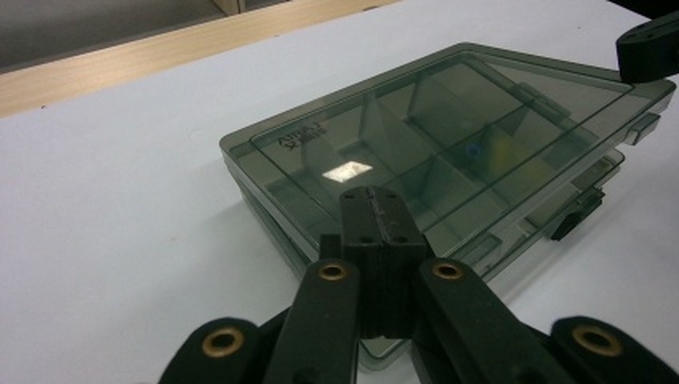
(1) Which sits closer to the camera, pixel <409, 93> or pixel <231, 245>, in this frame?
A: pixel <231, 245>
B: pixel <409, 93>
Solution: A
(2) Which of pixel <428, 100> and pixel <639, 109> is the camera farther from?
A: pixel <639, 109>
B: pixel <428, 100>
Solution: B
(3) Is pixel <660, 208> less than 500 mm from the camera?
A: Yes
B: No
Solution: A
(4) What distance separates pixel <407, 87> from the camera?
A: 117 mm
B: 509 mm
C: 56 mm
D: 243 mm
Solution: D
